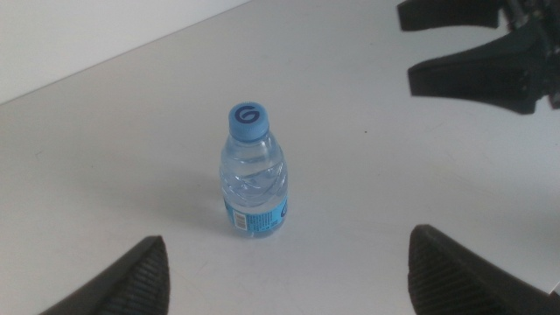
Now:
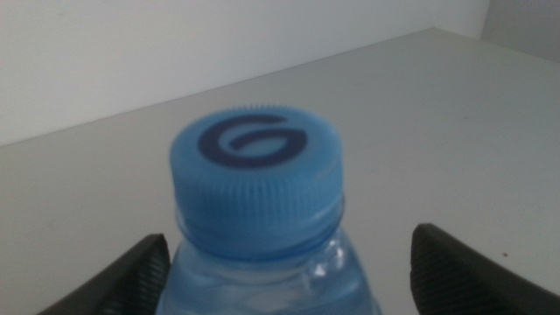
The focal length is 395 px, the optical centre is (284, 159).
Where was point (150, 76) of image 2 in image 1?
[152, 21]
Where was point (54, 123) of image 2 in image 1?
[94, 61]
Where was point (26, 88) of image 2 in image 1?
[75, 42]
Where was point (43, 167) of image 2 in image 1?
[102, 96]
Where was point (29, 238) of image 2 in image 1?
[117, 140]
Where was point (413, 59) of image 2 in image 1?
out of view
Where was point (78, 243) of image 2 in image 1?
[145, 142]
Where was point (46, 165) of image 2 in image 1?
[104, 94]
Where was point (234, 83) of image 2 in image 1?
[210, 16]
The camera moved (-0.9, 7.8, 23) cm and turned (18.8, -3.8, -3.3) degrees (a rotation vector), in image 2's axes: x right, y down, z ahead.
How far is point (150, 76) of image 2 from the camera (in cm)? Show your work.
Match in image 1: (152, 21)
Lens distortion: small
With the camera's turn undone = (152, 21) rotated by (-18.8, 3.8, 3.3) degrees = (191, 151)
Parallax in y = 151 - 76 = 75 px
Pixels from centre = 151 - 159 = -8 px
Depth = (focal length * move down - pixels from centre * move ahead) / parallax = (395 * 7.8 - (-8) * 23) / 75 = (3081 - (-184)) / 75 = 3265 / 75 = 43.5 cm
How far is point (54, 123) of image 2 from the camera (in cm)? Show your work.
Match in image 1: (94, 61)
Lens distortion: small
With the camera's turn undone = (94, 61) rotated by (-18.8, 3.8, 3.3) degrees = (132, 184)
Parallax in x = 132 - 54 = 78 px
Pixels from centre = 132 - 284 = -152 px
Depth = (focal length * move right - pixels from centre * move ahead) / parallax = (395 * (-0.9) - (-152) * 23) / 78 = (-355.5 - (-3496)) / 78 = 3140.5 / 78 = 40.3 cm
